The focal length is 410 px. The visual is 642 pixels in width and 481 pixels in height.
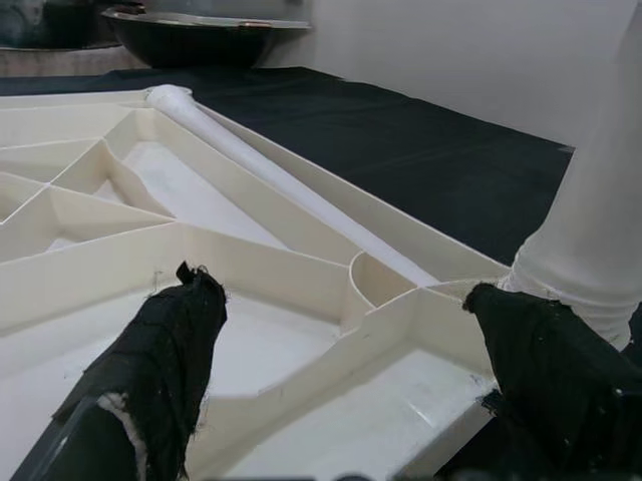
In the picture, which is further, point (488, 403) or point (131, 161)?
point (131, 161)

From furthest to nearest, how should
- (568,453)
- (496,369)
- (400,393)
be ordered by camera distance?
(400,393)
(496,369)
(568,453)

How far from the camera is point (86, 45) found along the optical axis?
0.942 metres

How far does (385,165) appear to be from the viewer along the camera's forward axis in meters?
0.456

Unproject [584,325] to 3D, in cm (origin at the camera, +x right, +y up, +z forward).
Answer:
(4.8, -1.5, 7.6)

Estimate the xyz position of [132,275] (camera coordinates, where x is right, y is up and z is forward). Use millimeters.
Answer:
(-103, -17, 219)

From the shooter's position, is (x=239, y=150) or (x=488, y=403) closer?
(x=488, y=403)

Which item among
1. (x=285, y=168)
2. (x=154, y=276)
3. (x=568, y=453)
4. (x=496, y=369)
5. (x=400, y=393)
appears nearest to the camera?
(x=568, y=453)

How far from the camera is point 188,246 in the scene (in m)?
0.231

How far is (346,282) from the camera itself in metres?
0.211

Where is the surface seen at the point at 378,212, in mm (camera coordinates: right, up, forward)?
(35, 20, 277)

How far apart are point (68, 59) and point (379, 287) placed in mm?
1009

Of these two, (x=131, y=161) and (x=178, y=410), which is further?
(x=131, y=161)

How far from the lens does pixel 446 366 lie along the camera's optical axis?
0.614 ft

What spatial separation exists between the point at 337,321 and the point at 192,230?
0.309 ft

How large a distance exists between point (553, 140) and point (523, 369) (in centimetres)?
66.0

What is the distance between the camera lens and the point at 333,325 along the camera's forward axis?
0.214 m

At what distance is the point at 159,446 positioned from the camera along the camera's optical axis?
0.066 m

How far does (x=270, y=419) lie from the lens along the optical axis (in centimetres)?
15.4

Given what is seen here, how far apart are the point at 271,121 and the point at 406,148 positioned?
0.187 metres

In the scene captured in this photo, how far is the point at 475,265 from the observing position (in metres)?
0.231

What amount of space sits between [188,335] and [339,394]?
0.105 meters

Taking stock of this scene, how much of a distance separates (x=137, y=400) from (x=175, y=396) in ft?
0.036
